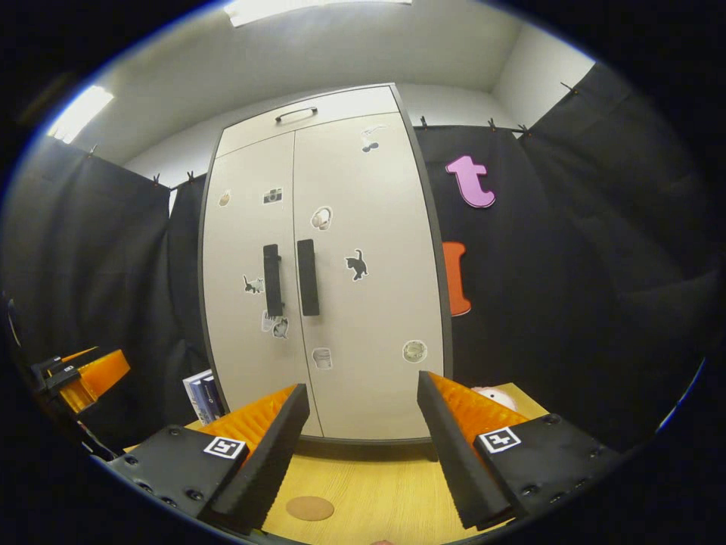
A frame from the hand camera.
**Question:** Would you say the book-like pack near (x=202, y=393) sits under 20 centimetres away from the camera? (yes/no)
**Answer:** No.

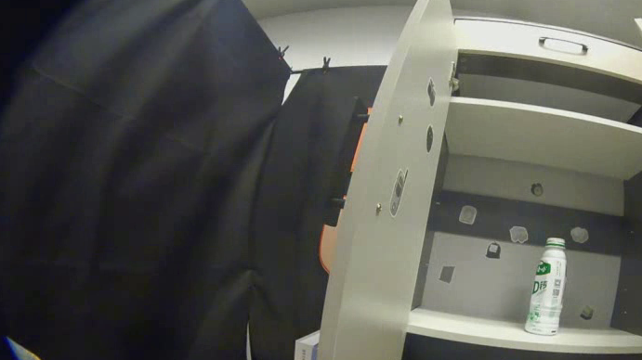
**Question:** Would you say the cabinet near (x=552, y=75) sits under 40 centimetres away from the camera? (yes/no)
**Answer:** No.

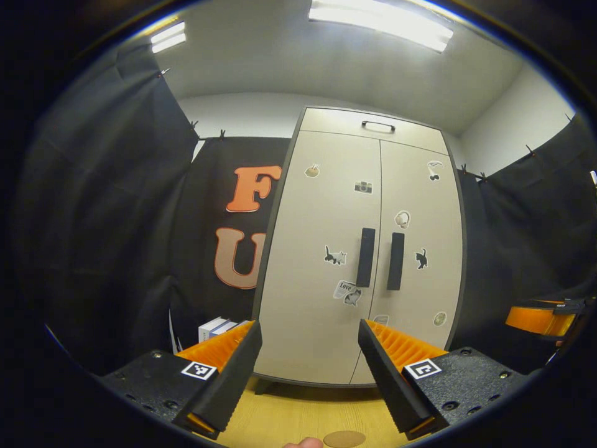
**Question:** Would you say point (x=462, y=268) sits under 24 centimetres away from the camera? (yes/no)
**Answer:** No.

